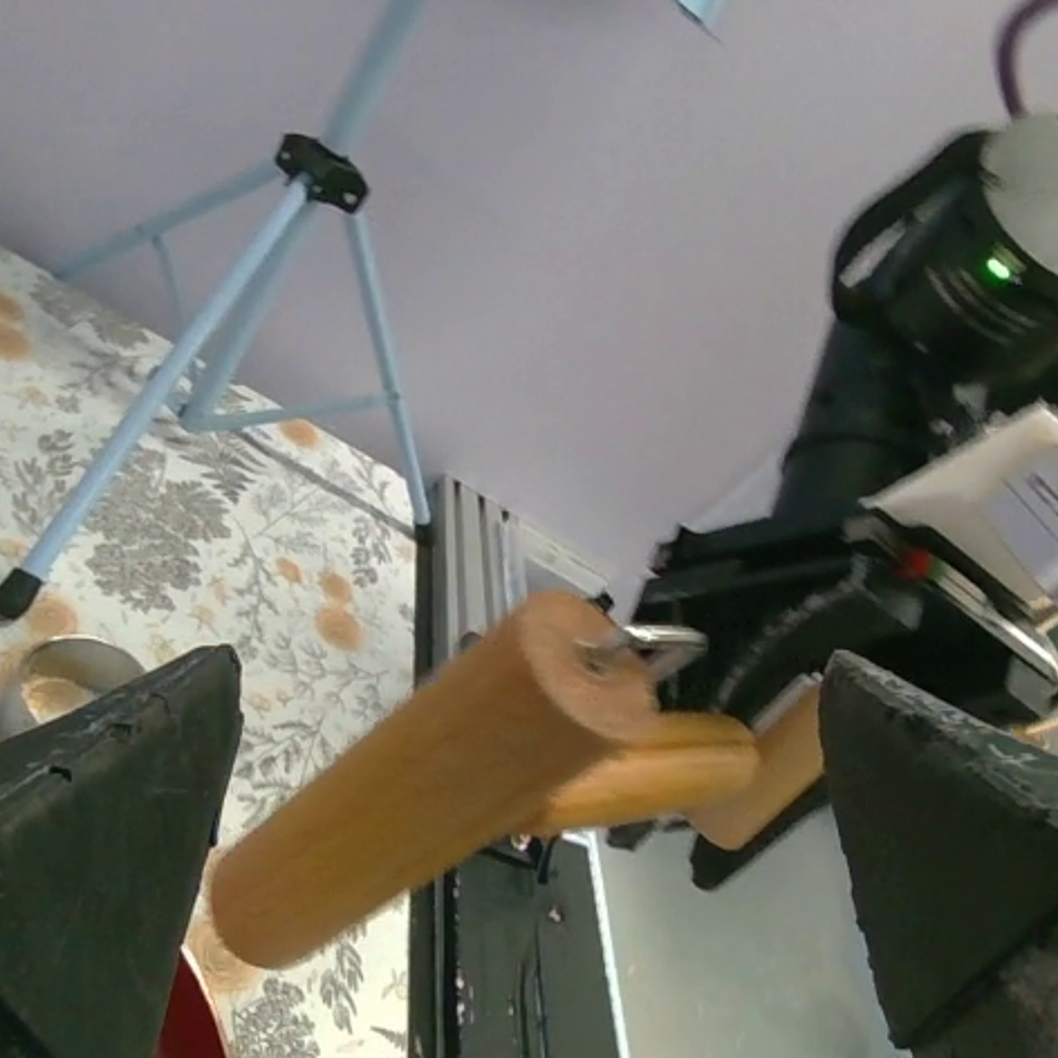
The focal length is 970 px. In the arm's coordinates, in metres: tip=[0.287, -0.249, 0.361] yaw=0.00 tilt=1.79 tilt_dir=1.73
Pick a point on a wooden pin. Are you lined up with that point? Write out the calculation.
Wooden pin: at (453, 772)
Where the gripper would land if lowered straight down: (285, 910)
Offset right in the picture ≈ 0.006 m
Offset up in the picture ≈ 0.003 m
Picture right, in the arm's axes = (cos(yaw), sin(yaw)) = (cos(0.00), sin(0.00)) = (1.000, 0.000)
Picture up, in the arm's axes = (-sin(yaw), cos(yaw)) = (0.000, 1.000)
Move = offset right · picture right + offset up · picture up = 0.006 · (1.000, 0.000) + 0.003 · (0.000, 1.000) = (0.006, 0.003) m
New position = tip + move = (0.287, -0.249) + (0.006, 0.003) = (0.293, -0.246) m
Length of the move = √(0.006² + 0.003²) = 0.007 m
Lined up (within 0.02 m)? 0.007 < 0.02, so yes
